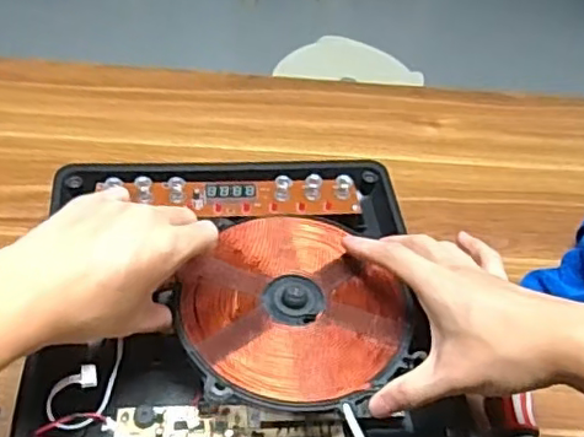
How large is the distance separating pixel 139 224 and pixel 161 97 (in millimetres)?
358

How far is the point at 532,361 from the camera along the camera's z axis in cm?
37.7

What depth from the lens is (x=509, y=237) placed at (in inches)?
24.97

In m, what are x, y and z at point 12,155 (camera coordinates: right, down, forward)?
(-0.257, -0.058, 0.639)

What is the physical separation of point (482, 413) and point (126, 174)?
1.052 ft

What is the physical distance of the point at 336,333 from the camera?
45.8cm

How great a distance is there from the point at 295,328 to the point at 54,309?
16.4cm

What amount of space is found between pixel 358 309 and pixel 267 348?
2.74 inches

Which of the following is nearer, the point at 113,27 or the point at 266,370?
the point at 266,370

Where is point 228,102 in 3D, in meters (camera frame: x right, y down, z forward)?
(-0.068, -0.123, 0.739)

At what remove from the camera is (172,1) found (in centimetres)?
256.5

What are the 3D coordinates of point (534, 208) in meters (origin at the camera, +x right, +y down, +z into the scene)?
(0.232, -0.010, 0.671)

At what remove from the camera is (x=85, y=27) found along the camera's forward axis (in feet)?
8.298

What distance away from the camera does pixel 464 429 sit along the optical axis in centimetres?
43.6

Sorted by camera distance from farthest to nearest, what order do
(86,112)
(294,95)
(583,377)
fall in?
(294,95) > (86,112) > (583,377)

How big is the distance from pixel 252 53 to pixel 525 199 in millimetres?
2150

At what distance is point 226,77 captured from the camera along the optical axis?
2.582 feet

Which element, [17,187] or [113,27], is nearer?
[17,187]

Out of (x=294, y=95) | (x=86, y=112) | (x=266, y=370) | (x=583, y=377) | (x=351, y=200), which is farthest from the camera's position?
(x=294, y=95)

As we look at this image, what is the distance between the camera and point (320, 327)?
46.0cm

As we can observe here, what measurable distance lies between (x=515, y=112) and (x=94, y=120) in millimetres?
455

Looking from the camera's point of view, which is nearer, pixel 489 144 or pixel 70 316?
pixel 70 316

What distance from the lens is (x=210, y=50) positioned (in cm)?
264.6
